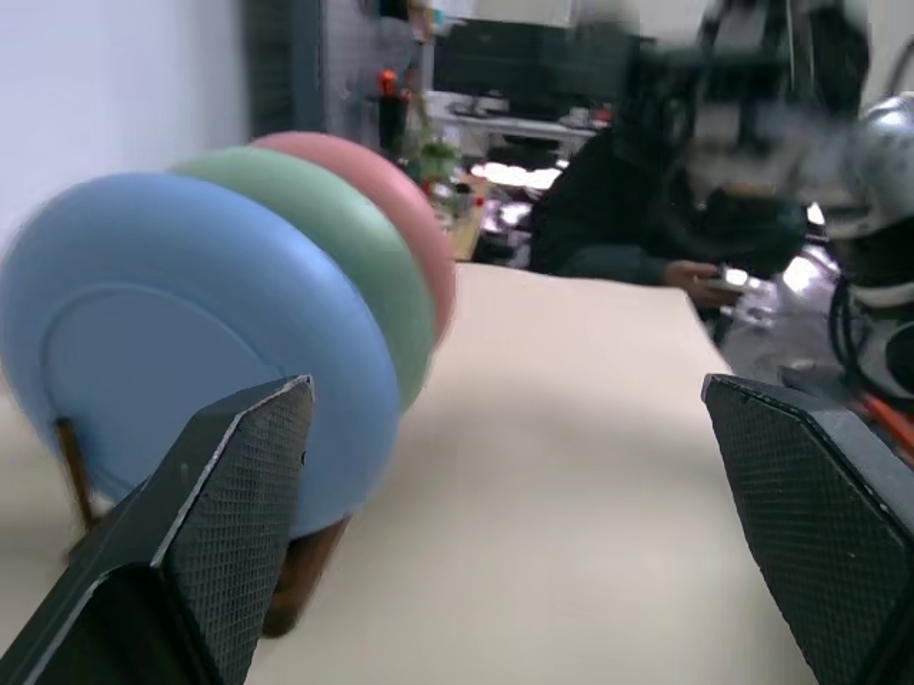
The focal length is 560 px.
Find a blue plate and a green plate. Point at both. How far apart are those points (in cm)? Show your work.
Blue plate: pixel (187, 328), depth ≈ 21.6 cm
Green plate: pixel (344, 230), depth ≈ 27.0 cm
Difference in the image plane ≈ 7.0 cm
Depth difference = 27.0 − 21.6 = 5.4 cm
Straight-line distance = √(difference in the image plane² + depth difference²) = √(7.0² + 5.4²) = 8.8 cm
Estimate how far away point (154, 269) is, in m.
0.207
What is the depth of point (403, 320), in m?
0.287
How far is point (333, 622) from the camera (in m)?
0.277
